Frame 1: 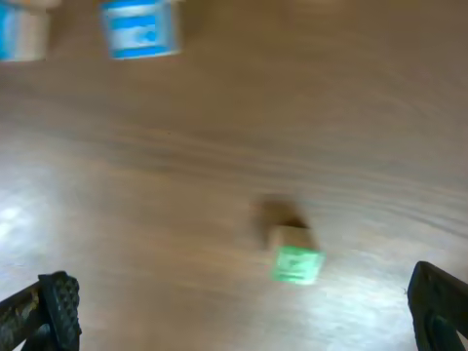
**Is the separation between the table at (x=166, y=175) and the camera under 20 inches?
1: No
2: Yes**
2: Yes

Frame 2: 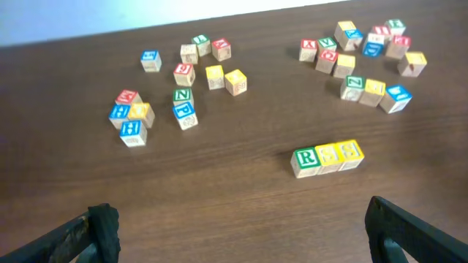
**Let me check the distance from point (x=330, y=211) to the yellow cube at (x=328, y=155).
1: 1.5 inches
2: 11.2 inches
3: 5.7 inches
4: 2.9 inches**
4: 2.9 inches

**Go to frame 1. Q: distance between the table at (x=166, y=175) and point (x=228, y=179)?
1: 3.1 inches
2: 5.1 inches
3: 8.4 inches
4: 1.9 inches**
4: 1.9 inches

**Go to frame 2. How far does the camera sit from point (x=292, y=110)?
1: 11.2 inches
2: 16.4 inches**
2: 16.4 inches

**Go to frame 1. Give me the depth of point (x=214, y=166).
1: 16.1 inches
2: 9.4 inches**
2: 9.4 inches

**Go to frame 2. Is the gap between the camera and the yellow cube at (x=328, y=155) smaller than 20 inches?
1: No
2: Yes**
2: Yes

